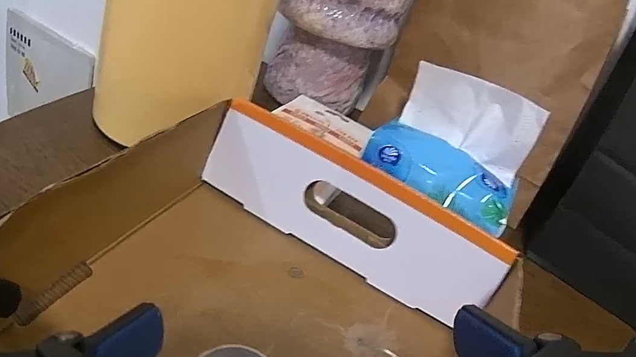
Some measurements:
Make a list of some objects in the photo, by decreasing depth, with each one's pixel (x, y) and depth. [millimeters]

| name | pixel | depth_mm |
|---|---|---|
| cardboard box | [337, 130] | 419 |
| blue tissue pack | [428, 164] | 355 |

